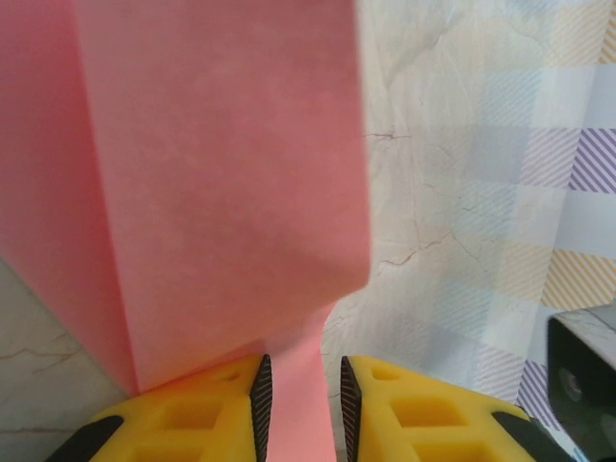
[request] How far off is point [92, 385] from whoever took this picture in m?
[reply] 0.067
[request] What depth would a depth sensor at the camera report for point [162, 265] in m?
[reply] 0.069
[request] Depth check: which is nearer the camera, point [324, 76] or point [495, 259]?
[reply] point [324, 76]
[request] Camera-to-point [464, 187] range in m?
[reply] 0.191
